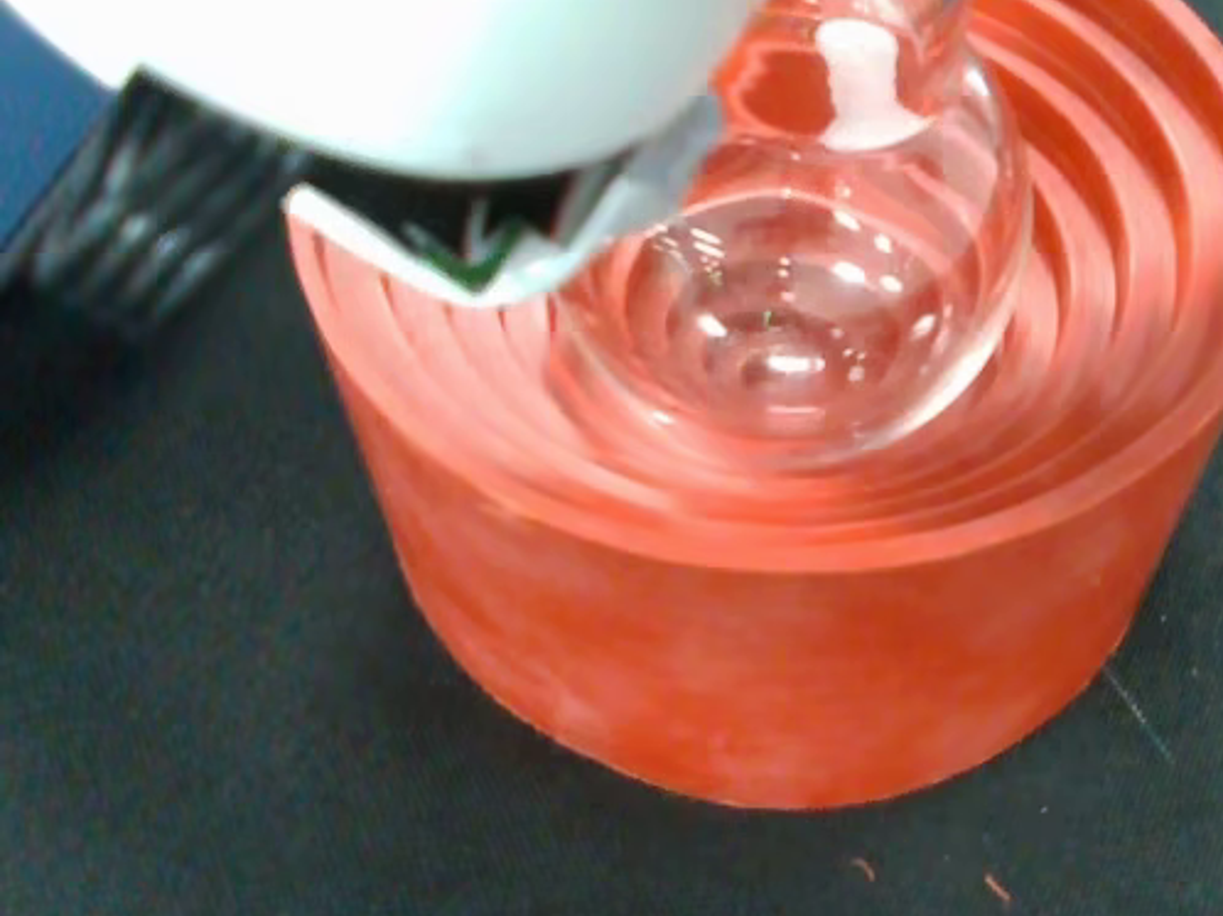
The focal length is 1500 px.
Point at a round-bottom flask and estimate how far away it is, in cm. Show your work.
Position in the image: (826, 293)
Edges: (690, 450), (967, 44)
Size in pixels = √((967 − 690)² + (450 − 44)²) = 491 px
Physical size ≈ 4.5 cm
Depth = focal length × physical size ÷ size in pixels = 1500 × 4.5 ÷ 491 = 13.7 cm
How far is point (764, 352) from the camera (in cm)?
14.8
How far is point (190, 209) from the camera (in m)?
0.193
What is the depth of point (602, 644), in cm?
13.6
